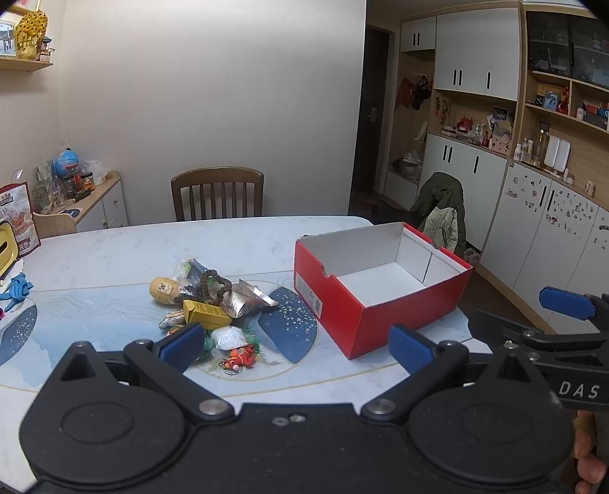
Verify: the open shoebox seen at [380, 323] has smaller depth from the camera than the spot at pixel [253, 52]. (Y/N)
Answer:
Y
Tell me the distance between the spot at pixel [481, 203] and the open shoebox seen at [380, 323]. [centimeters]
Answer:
209.6
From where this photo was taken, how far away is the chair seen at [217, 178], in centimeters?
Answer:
128.9
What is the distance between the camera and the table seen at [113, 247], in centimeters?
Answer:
66.5
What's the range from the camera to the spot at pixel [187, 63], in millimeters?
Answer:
1047
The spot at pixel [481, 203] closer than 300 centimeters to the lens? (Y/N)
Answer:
Y
